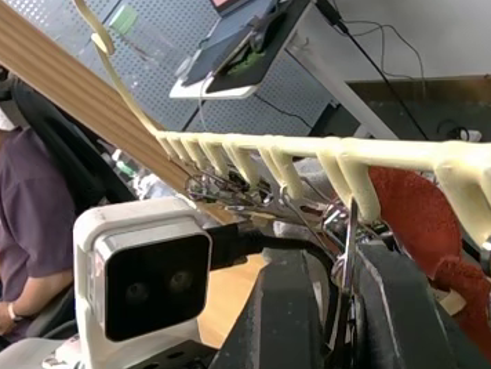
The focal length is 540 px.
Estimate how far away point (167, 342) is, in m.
0.216
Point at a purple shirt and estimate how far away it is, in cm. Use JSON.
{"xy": [29, 213], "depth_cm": 113.5}
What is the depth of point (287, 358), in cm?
6.5
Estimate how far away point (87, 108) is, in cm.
49.1
